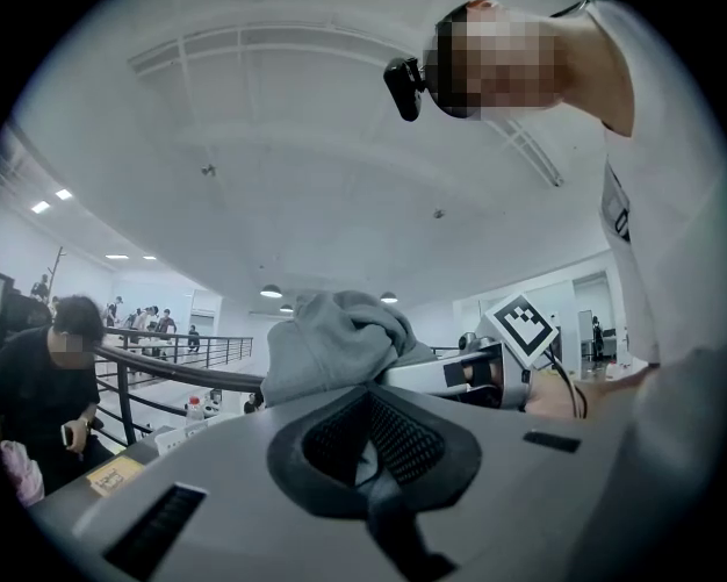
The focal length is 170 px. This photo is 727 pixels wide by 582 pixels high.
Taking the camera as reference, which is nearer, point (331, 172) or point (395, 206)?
point (331, 172)

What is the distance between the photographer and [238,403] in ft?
16.167

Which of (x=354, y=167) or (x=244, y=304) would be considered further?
(x=244, y=304)

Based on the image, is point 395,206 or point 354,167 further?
point 395,206

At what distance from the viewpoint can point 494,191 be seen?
229.1 centimetres

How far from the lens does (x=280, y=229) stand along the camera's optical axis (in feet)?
10.540

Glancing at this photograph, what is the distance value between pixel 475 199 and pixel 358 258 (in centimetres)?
274.9

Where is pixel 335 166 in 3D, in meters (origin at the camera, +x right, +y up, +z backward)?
(-0.393, 1.755, -2.158)

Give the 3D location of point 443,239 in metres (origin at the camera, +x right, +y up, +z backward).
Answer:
(1.706, 1.102, -3.514)

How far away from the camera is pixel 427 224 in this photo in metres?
3.135

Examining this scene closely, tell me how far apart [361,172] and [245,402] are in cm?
731.1

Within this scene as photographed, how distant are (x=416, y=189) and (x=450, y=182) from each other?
21.07 inches

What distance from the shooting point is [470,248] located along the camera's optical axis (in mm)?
3366

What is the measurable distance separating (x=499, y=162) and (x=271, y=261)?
5.088m

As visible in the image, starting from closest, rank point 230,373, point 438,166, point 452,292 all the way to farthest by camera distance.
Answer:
point 230,373, point 438,166, point 452,292

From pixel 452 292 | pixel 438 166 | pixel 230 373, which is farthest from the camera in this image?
pixel 452 292

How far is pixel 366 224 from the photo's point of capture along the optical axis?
3.207 m

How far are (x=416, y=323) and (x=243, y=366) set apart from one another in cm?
612.5

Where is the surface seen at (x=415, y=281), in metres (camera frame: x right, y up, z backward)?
(1.474, 0.268, -4.888)

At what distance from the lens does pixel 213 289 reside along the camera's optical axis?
337.6 cm

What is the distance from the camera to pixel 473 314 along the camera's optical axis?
14.893ft

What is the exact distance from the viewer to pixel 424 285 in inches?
182.67

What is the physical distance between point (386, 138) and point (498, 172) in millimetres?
1772
